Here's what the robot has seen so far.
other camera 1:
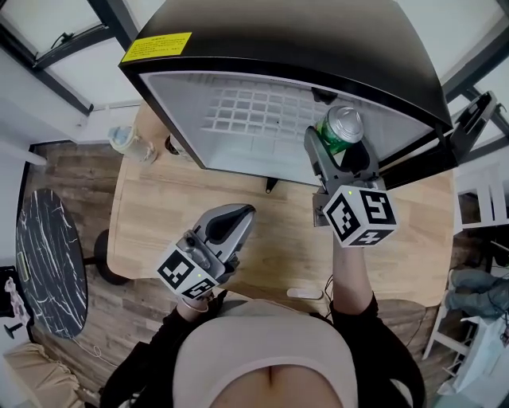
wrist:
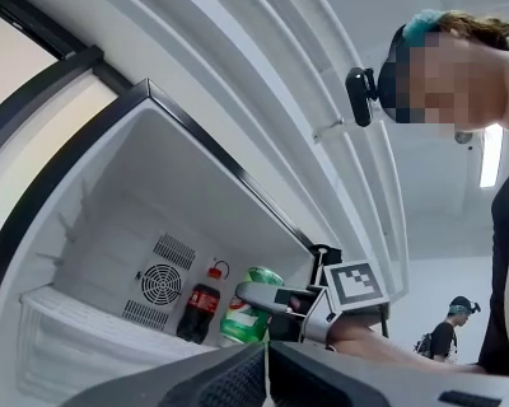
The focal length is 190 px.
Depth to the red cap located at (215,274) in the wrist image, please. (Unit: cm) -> Close to 38.8 centimeters.
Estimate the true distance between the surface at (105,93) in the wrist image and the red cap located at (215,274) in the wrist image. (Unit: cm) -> About 103.2 centimeters.
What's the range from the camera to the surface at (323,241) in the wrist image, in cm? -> I'd estimate 139.4 centimeters.
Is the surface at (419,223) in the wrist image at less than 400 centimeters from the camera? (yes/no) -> yes
